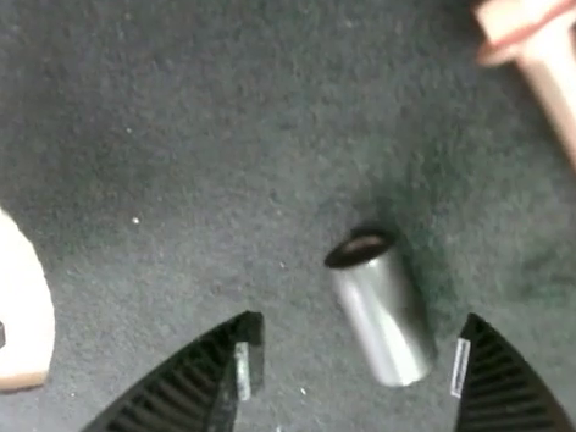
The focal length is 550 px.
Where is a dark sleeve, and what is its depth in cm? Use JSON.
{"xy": [378, 308], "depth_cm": 15.4}
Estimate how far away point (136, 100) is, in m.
0.15
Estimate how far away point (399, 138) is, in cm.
13.6
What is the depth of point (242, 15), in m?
0.13
